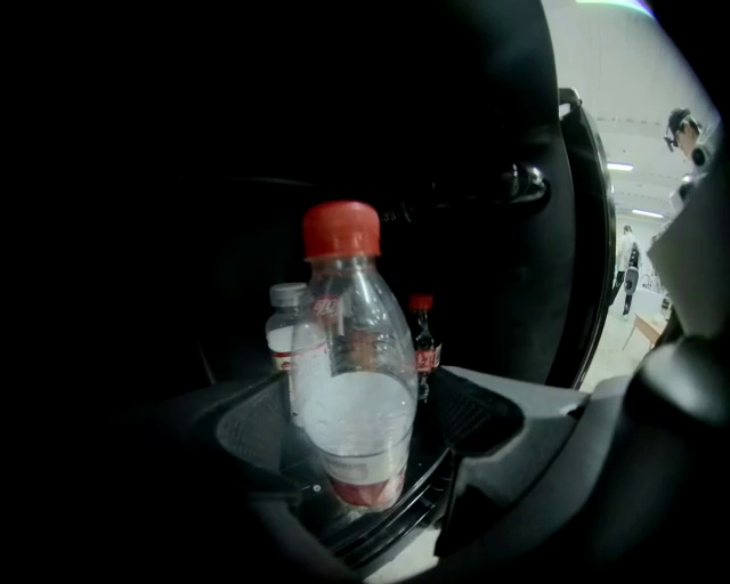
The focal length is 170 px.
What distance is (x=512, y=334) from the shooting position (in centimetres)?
16.0

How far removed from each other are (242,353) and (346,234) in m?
0.26

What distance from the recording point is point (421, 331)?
0.21 m

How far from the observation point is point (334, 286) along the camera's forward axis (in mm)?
64

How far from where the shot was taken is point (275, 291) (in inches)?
6.40

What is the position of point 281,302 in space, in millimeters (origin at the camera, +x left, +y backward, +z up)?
(86, -165, -12)

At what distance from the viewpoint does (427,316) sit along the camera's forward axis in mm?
208

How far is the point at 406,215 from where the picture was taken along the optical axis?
0.19m

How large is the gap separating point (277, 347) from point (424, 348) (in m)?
0.17

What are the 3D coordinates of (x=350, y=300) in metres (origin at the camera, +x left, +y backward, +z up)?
(0.005, -0.063, -0.004)

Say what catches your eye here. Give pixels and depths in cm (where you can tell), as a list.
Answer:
- clear drink bottle (356, 388)
- white-capped water bottle (285, 337)
- small cola bottle (424, 341): 20.3 cm

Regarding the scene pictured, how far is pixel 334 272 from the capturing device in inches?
2.49

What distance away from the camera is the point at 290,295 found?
6.62 inches
